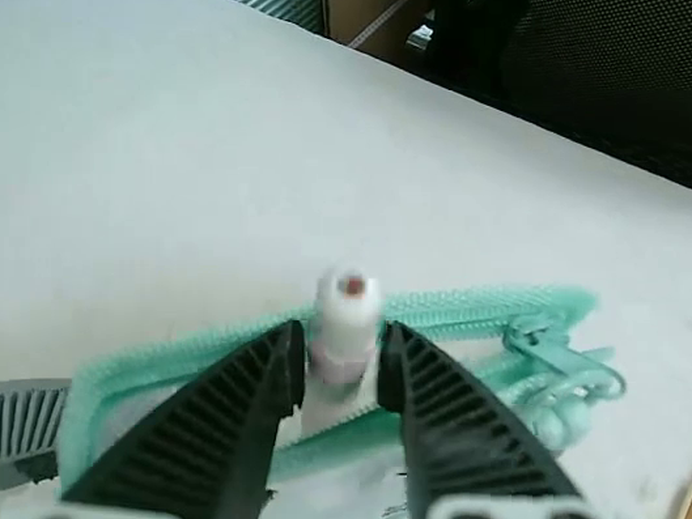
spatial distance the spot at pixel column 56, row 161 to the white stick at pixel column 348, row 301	35.8 cm.
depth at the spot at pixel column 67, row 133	43.3 cm.
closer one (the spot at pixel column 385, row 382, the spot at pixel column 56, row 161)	The spot at pixel column 385, row 382.
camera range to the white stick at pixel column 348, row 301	13.3 cm.
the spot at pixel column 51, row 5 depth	51.6 cm.
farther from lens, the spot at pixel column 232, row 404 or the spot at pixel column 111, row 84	The spot at pixel column 111, row 84.
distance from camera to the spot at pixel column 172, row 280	36.9 cm.
